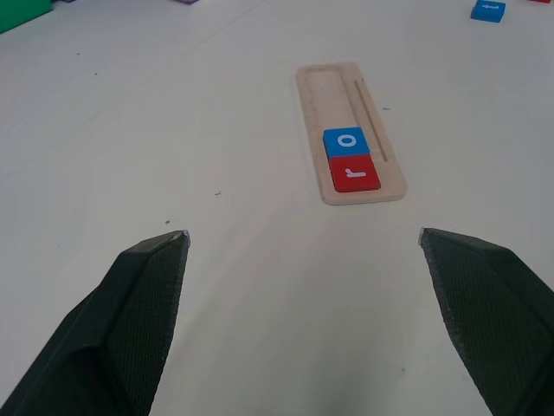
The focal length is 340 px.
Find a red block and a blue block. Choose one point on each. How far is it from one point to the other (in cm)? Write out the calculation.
Red block: at (352, 172), depth ≈ 24.6 cm
Blue block: at (343, 142), depth ≈ 26.4 cm
Offset across the image ≈ 2.6 cm
Depth offset = 26.4 - 24.6 = 1.8 cm
Total distance = √(offset across the image² + depth offset²) = √(2.6² + 1.8²) = 3.2 cm
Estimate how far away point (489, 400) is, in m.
0.072
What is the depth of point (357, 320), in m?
0.185
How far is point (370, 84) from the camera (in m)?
0.320
